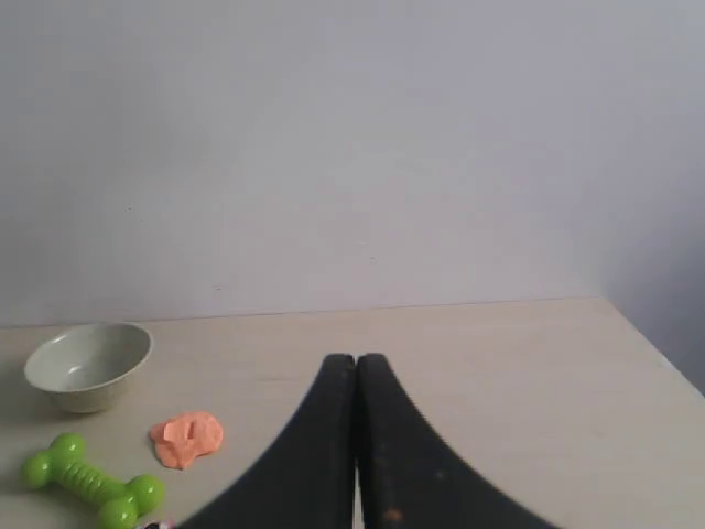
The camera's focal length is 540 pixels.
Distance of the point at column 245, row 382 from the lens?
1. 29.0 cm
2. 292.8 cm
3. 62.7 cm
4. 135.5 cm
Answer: 3. 62.7 cm
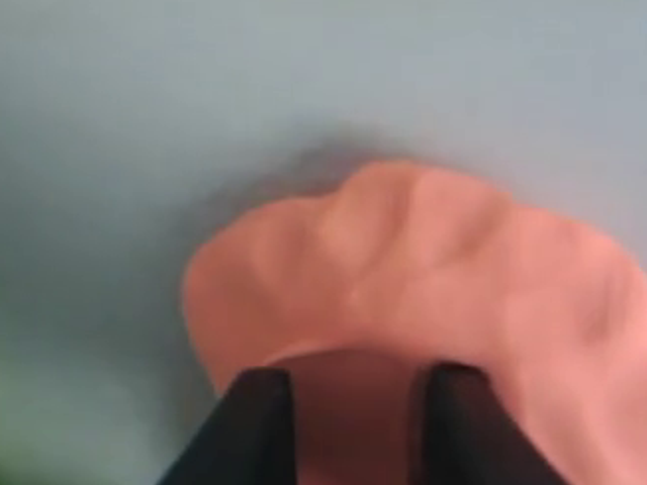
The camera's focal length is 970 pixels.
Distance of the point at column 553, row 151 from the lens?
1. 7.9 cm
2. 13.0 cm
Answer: 2. 13.0 cm
